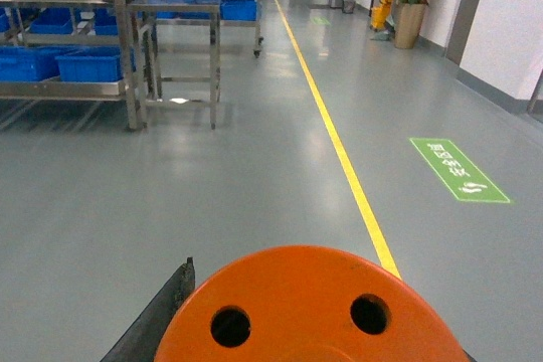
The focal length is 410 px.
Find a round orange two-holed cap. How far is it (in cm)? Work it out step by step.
Position in the image: (300, 332)
Endpoints: (166, 332), (449, 332)
Apparent span = 449 − 166 = 283 px
Actual span ≈ 5.1 cm
Distance from the camera = focal length × actual span ÷ apparent span = 410 × 5.1 ÷ 283 = 7.4 cm
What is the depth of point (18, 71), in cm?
246.5
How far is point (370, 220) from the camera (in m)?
1.872
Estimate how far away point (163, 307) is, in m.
0.079
